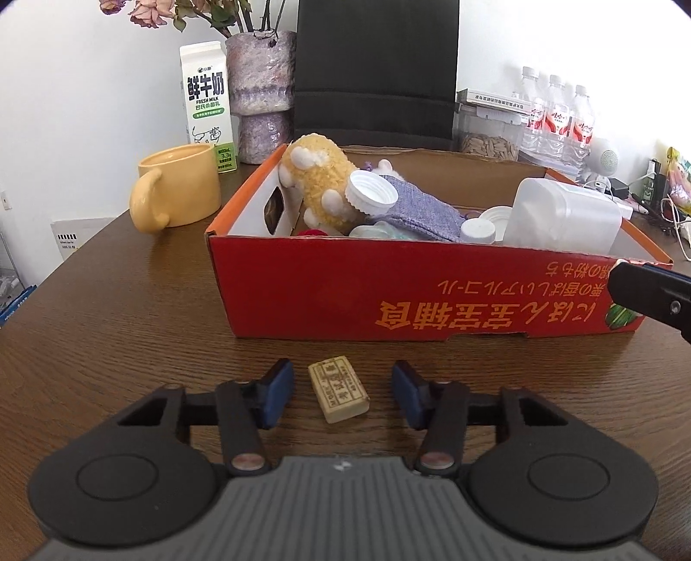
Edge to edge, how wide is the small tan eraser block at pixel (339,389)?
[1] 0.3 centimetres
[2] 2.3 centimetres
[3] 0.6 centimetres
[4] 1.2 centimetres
[2]
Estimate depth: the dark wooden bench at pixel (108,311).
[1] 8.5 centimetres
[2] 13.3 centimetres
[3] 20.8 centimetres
[3]
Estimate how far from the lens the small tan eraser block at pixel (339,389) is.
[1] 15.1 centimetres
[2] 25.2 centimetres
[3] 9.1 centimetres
[1]
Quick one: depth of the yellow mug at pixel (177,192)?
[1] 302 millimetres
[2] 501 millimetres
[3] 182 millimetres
[1]
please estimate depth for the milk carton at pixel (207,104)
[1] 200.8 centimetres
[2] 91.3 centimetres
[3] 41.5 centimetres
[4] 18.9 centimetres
[3]
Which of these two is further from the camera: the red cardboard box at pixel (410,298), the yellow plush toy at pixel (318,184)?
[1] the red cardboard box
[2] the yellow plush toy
[2]
